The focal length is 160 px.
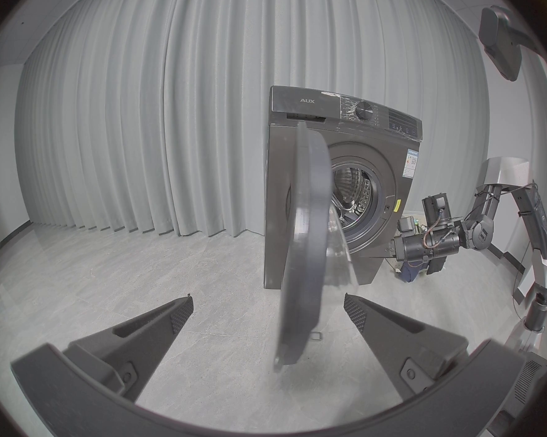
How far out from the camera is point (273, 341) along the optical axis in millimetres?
534

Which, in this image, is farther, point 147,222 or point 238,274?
point 147,222

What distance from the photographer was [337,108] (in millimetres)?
416

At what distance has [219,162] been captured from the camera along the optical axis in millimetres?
972

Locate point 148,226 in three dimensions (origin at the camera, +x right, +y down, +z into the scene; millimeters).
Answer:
(-1030, 64, 1110)

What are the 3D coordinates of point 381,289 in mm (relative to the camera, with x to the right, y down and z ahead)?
(603, 397, 762)

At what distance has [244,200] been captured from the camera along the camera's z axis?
1.12m

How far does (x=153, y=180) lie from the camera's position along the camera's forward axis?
942mm

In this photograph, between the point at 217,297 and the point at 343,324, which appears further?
the point at 217,297

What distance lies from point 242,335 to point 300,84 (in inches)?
51.60

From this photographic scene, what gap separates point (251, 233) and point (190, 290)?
636 mm

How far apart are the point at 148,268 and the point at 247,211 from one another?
0.76 meters

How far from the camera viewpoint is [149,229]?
113.3 cm

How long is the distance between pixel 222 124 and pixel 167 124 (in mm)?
346

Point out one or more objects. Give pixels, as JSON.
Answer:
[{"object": "door", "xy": [303, 247]}]

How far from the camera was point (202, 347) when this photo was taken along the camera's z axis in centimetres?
47.5

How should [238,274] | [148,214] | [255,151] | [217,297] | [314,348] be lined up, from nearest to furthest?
[314,348] → [217,297] → [238,274] → [255,151] → [148,214]

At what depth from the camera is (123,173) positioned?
0.90 meters
